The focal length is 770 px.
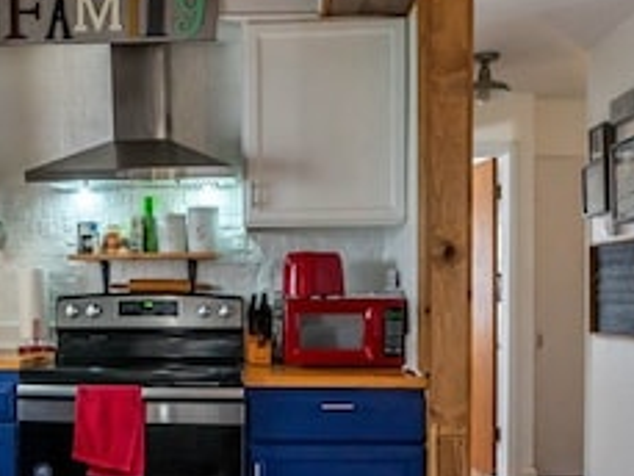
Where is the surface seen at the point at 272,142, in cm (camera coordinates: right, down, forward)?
(-19, -36, 306)

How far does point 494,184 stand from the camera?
5289 mm

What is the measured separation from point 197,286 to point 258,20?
1073 mm

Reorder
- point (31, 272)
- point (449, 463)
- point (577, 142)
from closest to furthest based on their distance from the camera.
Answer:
1. point (449, 463)
2. point (31, 272)
3. point (577, 142)

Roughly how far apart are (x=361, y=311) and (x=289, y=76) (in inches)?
37.6

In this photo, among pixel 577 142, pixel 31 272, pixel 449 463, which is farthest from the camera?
pixel 577 142

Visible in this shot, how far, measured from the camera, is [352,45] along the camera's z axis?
3123mm

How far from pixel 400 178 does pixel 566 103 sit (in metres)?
2.55

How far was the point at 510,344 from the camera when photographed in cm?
495

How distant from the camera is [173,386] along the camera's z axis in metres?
2.51

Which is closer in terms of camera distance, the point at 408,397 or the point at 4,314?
the point at 408,397

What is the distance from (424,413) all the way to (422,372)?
142 millimetres

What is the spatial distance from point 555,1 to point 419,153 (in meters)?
1.18

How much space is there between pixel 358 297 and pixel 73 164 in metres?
1.22

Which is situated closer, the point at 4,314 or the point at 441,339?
the point at 441,339

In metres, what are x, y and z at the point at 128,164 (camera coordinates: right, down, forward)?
(-0.71, -0.27, 2.84)

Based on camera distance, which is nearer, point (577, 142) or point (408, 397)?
point (408, 397)

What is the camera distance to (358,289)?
3.28 m

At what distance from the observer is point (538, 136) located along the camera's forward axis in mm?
5185

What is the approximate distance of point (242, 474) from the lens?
250 cm

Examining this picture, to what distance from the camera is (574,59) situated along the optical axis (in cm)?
446

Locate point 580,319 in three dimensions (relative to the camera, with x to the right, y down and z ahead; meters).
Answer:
(1.62, 0.55, 5.18)

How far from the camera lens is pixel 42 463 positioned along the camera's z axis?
2.47 meters
